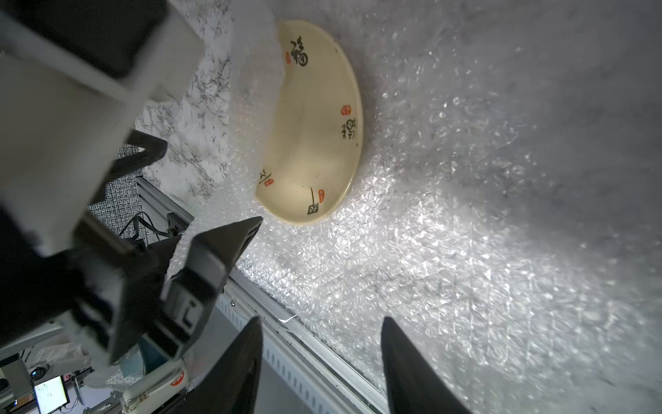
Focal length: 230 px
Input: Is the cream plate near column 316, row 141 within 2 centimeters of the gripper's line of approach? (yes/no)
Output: No
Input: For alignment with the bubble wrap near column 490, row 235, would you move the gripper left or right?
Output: Right
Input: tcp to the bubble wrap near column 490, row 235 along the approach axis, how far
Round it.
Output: 2 inches
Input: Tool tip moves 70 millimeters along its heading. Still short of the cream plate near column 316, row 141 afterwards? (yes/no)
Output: Yes
